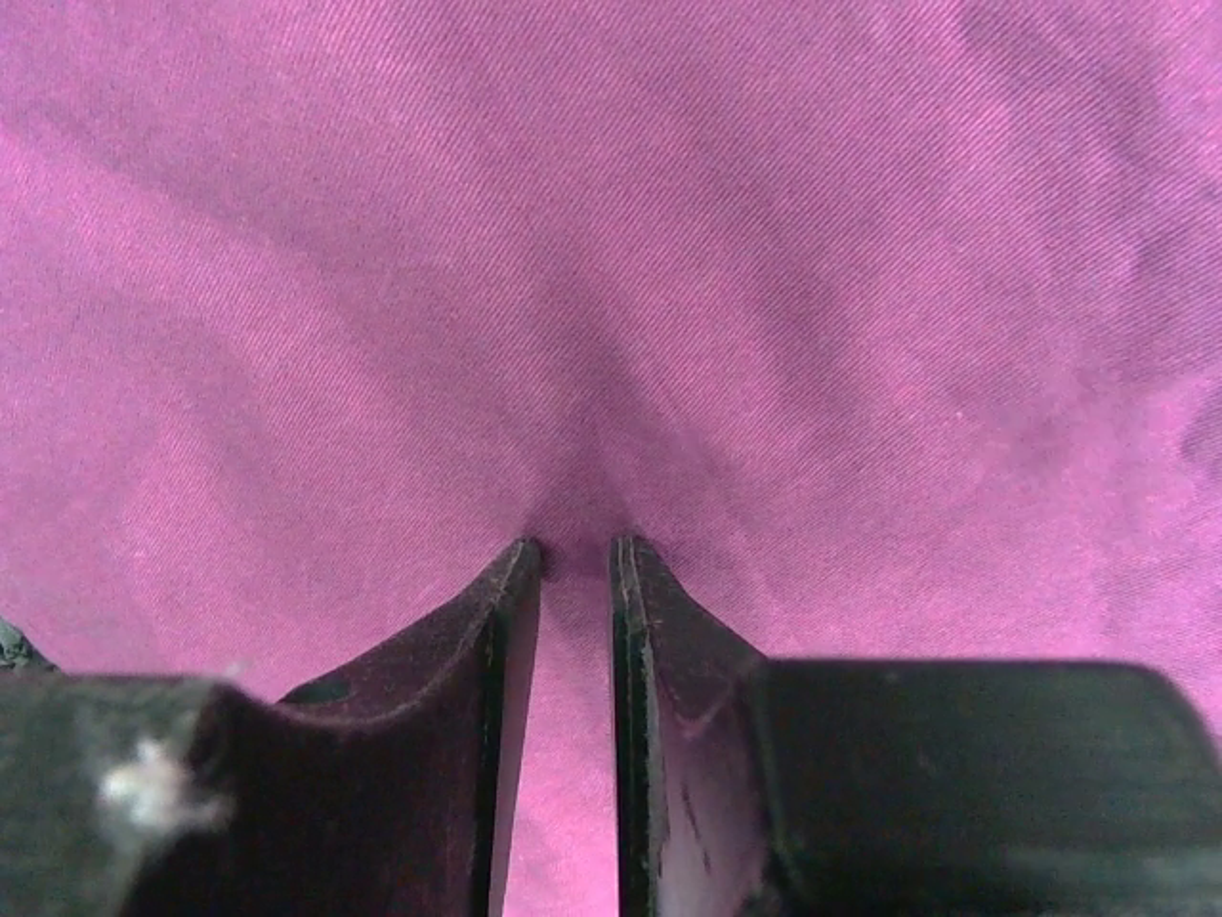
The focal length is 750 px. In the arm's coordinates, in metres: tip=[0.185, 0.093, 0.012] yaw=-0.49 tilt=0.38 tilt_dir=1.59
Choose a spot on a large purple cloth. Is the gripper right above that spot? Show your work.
Large purple cloth: at (825, 297)
Spot straight below the gripper: (571, 550)
Gap right in the image ≈ 0.041 m
Gap up in the image ≈ 0.056 m
Image right, in the arm's axes = (cos(yaw), sin(yaw)) = (cos(-0.49), sin(-0.49)) = (0.882, -0.471)
Image up, in the arm's axes = (-sin(yaw), cos(yaw)) = (0.471, 0.882)
Move = gap right · image right + gap up · image up = 0.041 · (0.882, -0.471) + 0.056 · (0.471, 0.882) = (0.063, 0.030) m
Goal = tip + move = (0.185, 0.093) + (0.063, 0.030) = (0.248, 0.123) m
Length of the move = √(0.063² + 0.030²) = 0.070 m
Lined up (within 0.02 m)? 0.070 ≥ 0.02, so no
